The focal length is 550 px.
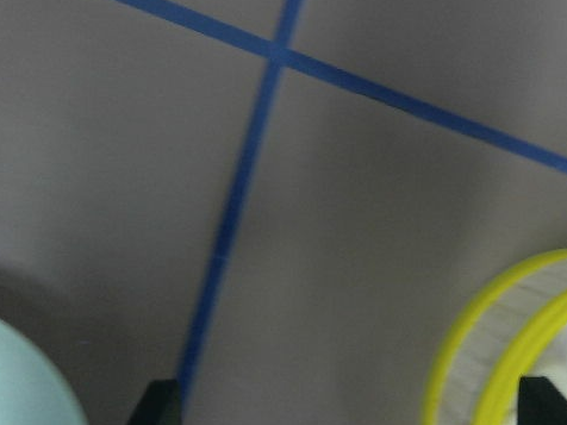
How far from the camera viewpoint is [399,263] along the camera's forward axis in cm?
32.7

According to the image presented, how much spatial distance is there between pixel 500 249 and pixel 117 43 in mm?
252

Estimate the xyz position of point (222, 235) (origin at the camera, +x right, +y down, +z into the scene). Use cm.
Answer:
(-3.4, 1.2, 30.8)

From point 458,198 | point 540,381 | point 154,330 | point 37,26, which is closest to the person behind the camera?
point 540,381

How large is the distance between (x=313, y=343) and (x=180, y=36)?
0.19 m

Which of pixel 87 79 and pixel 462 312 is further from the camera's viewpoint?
pixel 462 312

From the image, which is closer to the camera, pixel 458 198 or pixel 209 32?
pixel 209 32

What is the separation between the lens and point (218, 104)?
0.30 meters

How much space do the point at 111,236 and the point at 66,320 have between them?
0.165 ft

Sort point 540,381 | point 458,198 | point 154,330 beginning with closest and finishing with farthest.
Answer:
point 540,381 → point 154,330 → point 458,198

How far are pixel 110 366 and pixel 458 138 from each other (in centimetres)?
23.5

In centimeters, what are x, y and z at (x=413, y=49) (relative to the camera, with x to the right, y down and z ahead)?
(7.5, -9.4, 31.2)

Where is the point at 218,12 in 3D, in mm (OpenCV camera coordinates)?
(-35, -107, 292)

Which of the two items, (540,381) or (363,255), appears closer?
(540,381)

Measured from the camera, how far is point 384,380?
1.098ft

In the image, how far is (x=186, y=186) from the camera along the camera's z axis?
30.1 cm

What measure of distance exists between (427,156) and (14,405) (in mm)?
263

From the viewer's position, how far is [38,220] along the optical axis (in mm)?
291

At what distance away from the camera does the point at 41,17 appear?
27.9 centimetres

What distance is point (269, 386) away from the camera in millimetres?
323

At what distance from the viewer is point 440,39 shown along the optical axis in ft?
1.03

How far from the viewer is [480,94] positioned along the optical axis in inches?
12.68

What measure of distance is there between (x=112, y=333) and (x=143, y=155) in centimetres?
9.8
